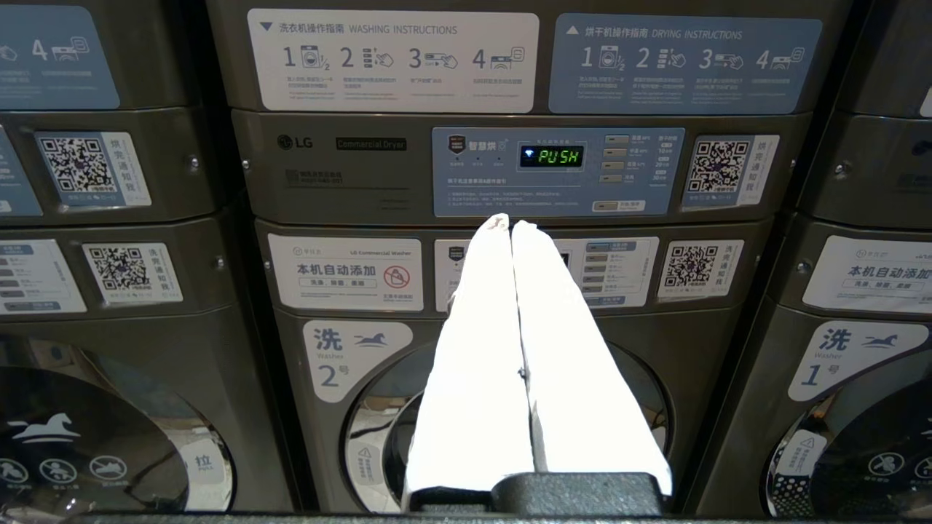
In the real world, the longest dimension of the control panel is about 27.8 cm.
The physical width of the control panel comes out to 10.2 cm.
The control panel is at a depth of 53.4 cm.
